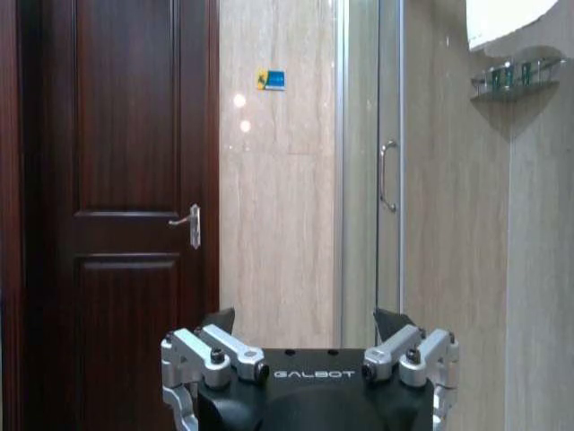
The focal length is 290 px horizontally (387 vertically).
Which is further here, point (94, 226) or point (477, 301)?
point (477, 301)

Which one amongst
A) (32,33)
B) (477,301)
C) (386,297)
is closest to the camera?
(386,297)

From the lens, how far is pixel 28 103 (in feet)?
3.753

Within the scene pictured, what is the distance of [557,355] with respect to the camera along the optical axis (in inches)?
45.74

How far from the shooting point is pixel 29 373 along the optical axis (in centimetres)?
115.4

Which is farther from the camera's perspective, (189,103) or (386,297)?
(189,103)

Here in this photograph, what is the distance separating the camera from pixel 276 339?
1.259m

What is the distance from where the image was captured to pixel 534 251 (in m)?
1.251

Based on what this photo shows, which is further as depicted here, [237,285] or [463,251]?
[463,251]

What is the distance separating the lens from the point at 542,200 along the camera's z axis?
1.223m

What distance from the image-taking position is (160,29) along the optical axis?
1.281 metres

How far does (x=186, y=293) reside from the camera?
51.43 inches

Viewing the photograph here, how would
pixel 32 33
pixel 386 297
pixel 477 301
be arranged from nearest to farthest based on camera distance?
pixel 386 297
pixel 32 33
pixel 477 301

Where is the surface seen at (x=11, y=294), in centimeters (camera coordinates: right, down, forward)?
(-106.2, 21.9, 110.4)

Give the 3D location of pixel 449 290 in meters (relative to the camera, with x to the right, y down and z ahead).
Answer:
(0.748, 0.251, 1.353)

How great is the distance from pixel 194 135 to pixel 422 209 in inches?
42.01

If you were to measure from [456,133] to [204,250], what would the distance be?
121.2 cm

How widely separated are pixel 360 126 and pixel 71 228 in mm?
1293

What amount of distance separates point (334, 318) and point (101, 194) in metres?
1.096

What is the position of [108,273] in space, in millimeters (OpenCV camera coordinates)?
(-792, 179, 1262)

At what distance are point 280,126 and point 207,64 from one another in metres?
0.354

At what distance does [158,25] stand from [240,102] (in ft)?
1.512

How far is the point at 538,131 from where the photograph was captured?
4.092 ft
